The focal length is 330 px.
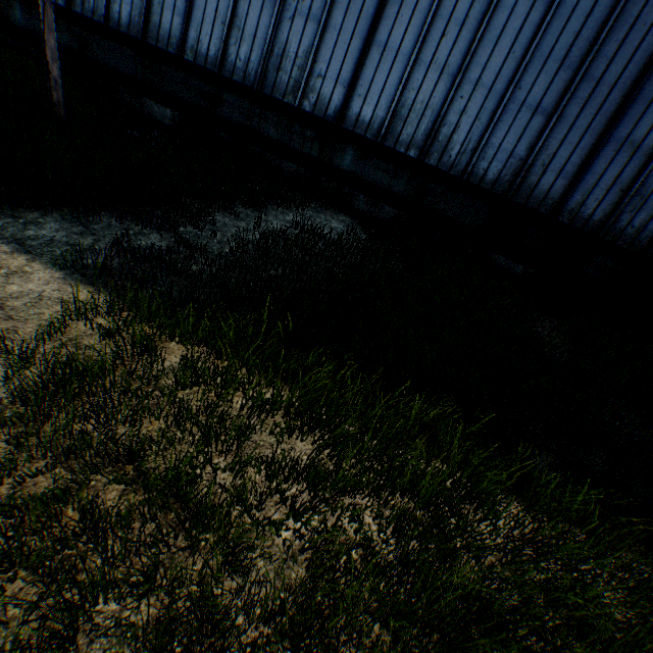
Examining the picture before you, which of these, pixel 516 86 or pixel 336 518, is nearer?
pixel 336 518

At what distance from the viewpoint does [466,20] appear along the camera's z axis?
354 inches

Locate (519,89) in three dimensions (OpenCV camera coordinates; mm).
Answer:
(5436, -6670, 9180)

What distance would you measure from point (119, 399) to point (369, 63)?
1136 cm

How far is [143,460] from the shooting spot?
2.66 m

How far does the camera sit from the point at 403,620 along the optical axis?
215 centimetres

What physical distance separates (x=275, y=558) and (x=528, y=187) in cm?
1143

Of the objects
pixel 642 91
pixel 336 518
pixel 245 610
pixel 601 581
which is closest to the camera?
pixel 245 610

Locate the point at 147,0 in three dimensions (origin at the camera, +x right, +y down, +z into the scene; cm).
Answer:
(-574, -1044, 1046)

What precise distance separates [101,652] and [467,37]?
526 inches

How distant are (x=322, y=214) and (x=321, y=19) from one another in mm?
5691

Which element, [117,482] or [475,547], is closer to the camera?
[117,482]

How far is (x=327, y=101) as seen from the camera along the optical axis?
33.8 feet

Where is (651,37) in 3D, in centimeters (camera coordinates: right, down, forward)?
(827, -736, 831)

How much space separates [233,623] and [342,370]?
2590 mm

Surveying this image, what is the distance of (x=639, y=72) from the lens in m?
8.55

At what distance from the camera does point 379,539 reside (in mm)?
2791

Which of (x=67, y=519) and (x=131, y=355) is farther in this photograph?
(x=131, y=355)

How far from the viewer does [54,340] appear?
3502 millimetres

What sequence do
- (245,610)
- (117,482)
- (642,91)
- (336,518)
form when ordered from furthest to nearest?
(642,91) > (336,518) > (117,482) > (245,610)

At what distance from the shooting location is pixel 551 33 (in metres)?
8.70

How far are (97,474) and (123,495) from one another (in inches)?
10.7

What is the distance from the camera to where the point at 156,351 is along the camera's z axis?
144 inches
